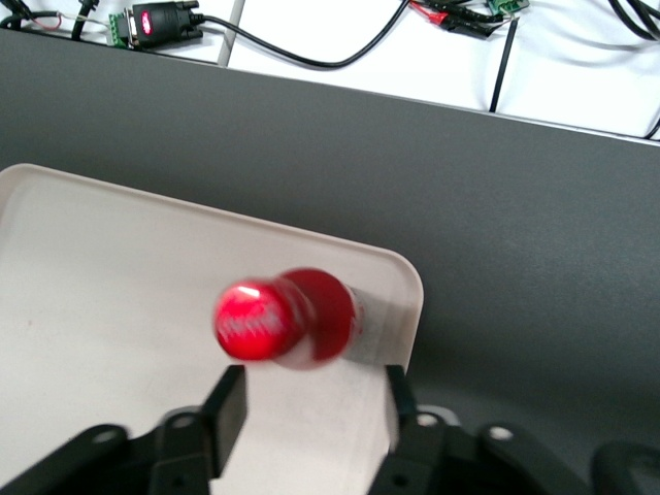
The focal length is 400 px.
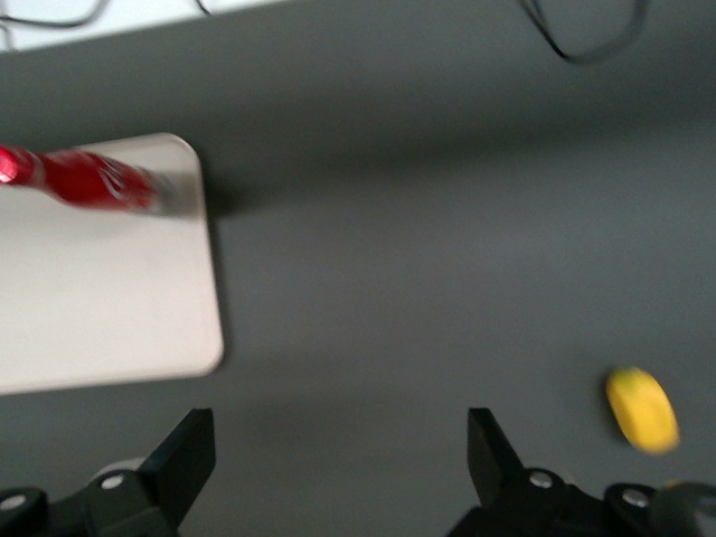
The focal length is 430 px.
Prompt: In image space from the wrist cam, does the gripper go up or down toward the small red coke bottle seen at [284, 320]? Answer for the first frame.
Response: up

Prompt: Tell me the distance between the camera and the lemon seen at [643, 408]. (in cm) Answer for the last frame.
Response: 42.3 centimeters

